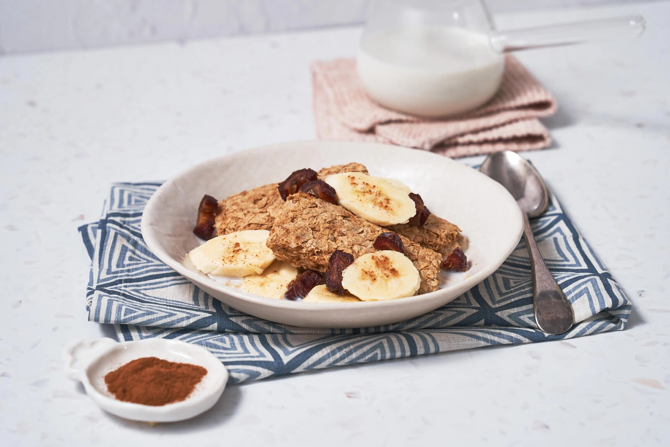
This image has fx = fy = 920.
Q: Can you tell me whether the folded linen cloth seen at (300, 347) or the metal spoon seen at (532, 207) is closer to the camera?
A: The folded linen cloth.
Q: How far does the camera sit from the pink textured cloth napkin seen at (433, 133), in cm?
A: ~61.9 centimeters.
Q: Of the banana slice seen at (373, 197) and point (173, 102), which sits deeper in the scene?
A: Point (173, 102).
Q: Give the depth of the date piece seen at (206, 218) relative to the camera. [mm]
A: ~493 millimeters.
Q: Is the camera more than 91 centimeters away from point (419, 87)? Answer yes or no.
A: No.
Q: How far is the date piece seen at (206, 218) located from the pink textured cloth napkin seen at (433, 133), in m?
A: ~0.193 meters.
